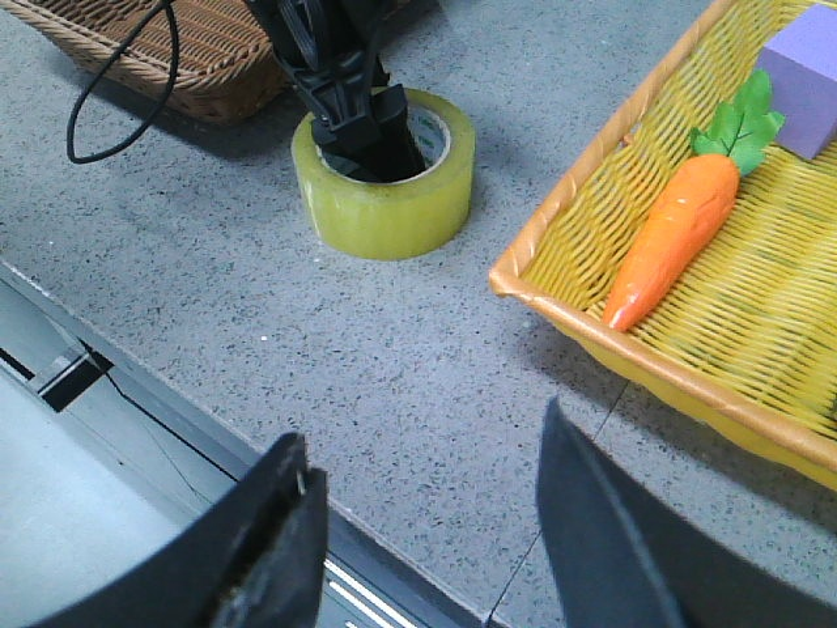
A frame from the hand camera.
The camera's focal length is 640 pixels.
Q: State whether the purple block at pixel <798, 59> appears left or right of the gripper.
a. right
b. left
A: a.
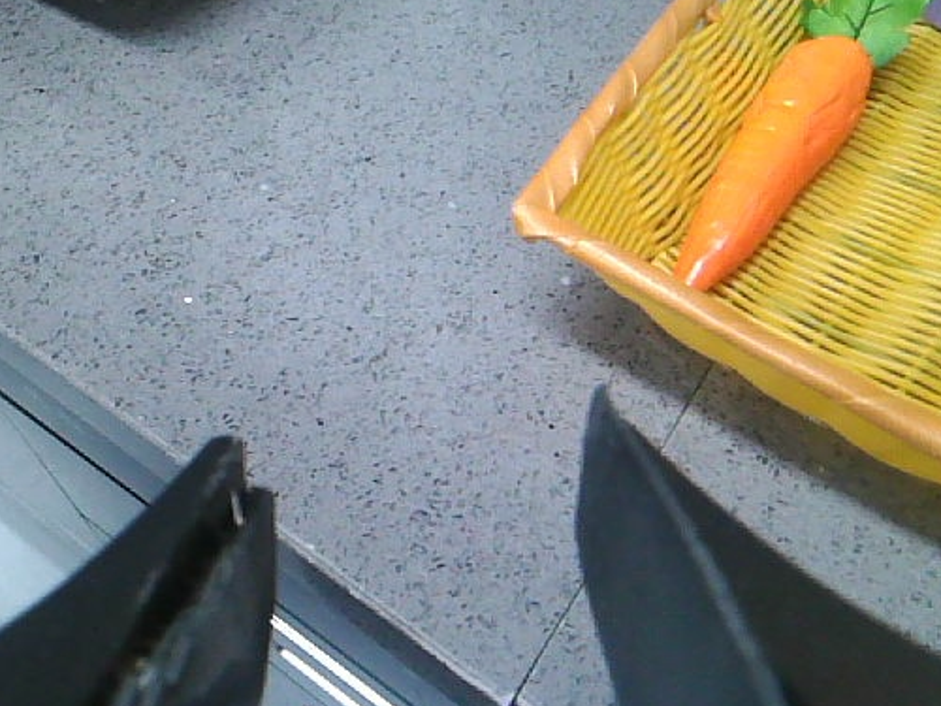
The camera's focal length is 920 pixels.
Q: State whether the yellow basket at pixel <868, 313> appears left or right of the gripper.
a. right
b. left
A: a.
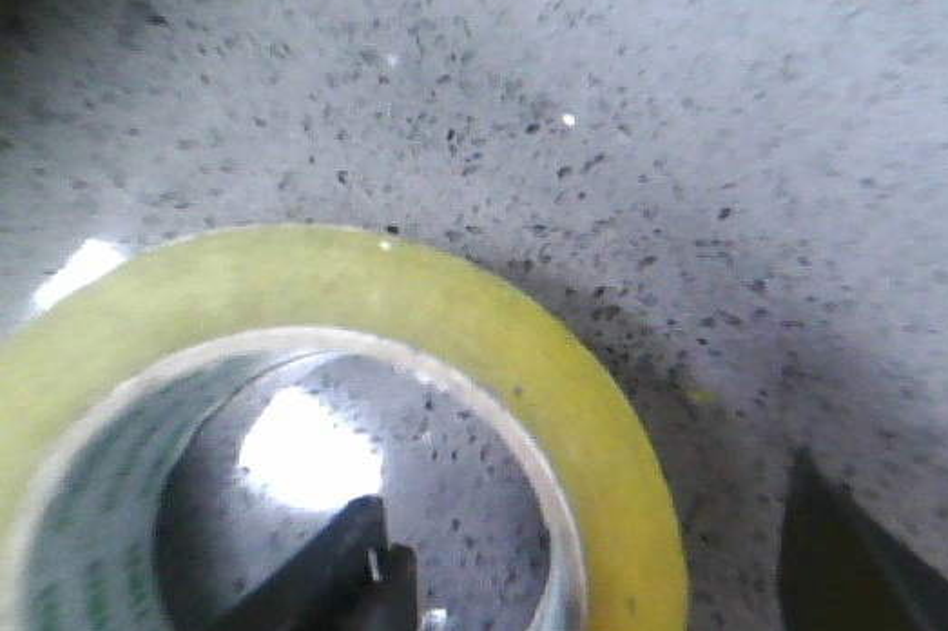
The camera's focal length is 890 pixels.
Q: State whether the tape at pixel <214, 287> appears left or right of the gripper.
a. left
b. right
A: a.
